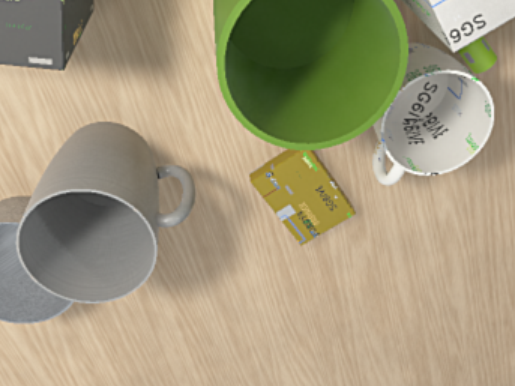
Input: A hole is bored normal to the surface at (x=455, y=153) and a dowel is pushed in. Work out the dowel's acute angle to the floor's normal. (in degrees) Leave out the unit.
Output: 89
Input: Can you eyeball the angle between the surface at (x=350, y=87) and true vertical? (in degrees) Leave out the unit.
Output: 0
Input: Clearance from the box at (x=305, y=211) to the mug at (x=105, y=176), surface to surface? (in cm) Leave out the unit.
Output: 5.9
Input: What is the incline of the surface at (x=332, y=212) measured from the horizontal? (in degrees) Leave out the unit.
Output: 0
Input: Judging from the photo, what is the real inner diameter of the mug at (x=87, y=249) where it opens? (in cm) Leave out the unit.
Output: 9.2
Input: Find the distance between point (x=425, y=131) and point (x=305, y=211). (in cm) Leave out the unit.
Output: 12.1
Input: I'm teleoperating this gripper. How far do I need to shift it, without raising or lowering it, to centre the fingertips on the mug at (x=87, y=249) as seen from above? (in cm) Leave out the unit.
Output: 20.7
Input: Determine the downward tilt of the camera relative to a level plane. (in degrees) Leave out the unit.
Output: 60
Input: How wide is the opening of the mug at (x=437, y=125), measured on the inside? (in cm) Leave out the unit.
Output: 7.7
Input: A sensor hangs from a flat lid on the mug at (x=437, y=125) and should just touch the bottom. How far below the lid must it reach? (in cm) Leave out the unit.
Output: 7.9
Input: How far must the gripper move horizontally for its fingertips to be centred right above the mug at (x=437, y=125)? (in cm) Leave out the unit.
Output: 18.8
